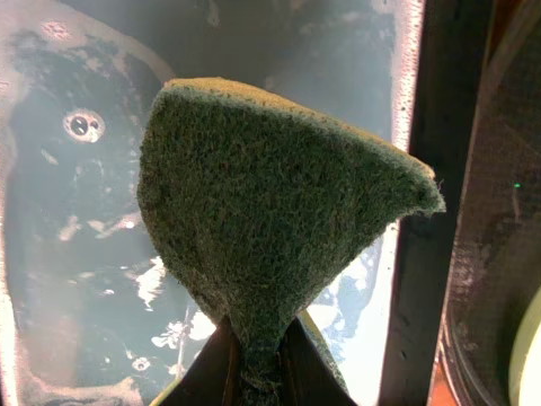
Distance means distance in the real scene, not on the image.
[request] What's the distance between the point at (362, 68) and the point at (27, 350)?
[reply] about 18.2 cm
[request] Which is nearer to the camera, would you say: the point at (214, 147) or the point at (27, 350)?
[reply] the point at (214, 147)
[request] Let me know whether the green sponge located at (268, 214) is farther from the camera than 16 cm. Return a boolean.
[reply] false
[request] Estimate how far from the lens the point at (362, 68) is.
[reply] about 14.5 cm
